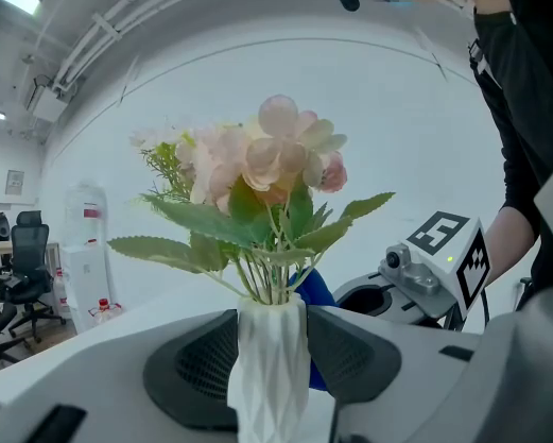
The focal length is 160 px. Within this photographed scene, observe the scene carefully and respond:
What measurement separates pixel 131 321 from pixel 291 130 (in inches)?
22.29

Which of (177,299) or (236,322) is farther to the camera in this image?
(177,299)

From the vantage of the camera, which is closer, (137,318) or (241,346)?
(241,346)

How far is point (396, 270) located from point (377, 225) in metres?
0.56

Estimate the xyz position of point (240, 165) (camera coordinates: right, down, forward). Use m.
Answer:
(-0.016, -0.025, 0.068)

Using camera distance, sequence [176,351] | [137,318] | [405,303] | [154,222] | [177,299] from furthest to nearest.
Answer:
[154,222] > [177,299] > [137,318] > [405,303] > [176,351]

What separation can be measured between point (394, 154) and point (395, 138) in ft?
0.28

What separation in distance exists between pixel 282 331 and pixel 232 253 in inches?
2.18

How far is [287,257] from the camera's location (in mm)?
77

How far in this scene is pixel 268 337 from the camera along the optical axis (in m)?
0.08

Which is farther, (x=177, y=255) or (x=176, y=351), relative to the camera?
(x=177, y=255)

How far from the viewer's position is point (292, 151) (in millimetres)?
70

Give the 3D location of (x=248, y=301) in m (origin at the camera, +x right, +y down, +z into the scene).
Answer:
(-0.017, 0.049, 0.091)

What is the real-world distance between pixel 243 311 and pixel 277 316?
0.02m

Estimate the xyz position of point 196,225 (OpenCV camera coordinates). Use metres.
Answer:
(-0.032, 0.001, 0.060)

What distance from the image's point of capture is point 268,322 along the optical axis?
0.08m

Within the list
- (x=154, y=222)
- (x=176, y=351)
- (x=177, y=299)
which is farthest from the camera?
(x=154, y=222)

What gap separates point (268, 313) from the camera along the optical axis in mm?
84

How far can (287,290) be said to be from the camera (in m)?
0.09

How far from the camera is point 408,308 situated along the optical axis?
0.10 meters

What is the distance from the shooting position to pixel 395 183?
0.60 m

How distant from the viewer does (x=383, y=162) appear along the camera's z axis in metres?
0.61

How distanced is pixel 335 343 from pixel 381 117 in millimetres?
908
